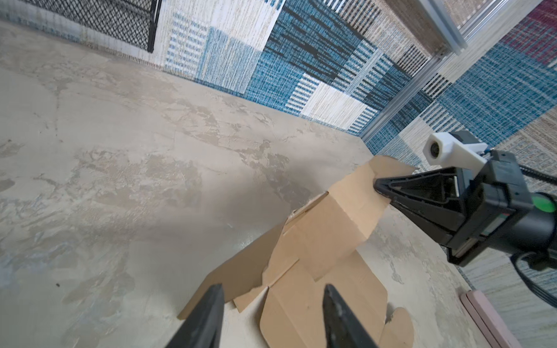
How much extra distance from the camera does the spot at 377,321 have compared with the spot at 274,310?
a. 1.2 in b. 1.8 in c. 2.9 in
c
Which of the spot at 466,345 and the spot at 433,124 is the camera farther from?
a. the spot at 466,345 b. the spot at 433,124
b
I need to know which is nearer the camera, the spot at 291,130 or the spot at 254,207.
a. the spot at 254,207 b. the spot at 291,130
a
Straight-line distance, the spot at 254,207 to the spot at 274,310?
a. 5.9 in b. 2.1 in c. 9.8 in d. 3.5 in
a
Estimate depth: the spot at 118,18.
a. 14.1 in b. 6.9 in
a
